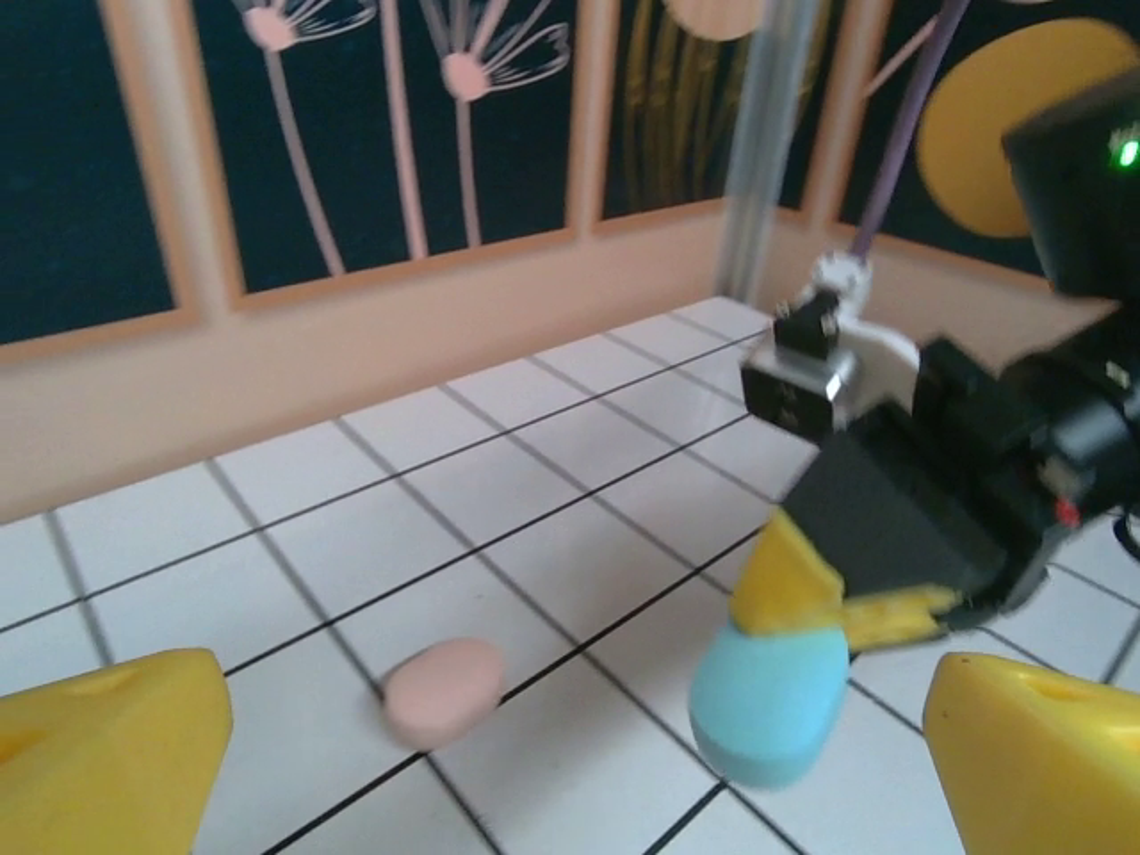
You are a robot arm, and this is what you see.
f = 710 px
Give me the depth of the matt pink plastic case at x=442, y=692. Tell me briefly.
33.5 cm from the camera.
How wide is the matt pink plastic case at x=442, y=692 from the gripper's point of view? Tell me briefly.
roughly 6.1 cm
Give me the depth of the smooth matt teal plastic case at x=770, y=695. Tell me briefly.
It's roughly 20.3 cm from the lens.
Checking: how far is the smooth matt teal plastic case at x=770, y=695 from the matt pink plastic case at x=442, y=692? Tell me briefly.
About 18.3 cm, straight-line.
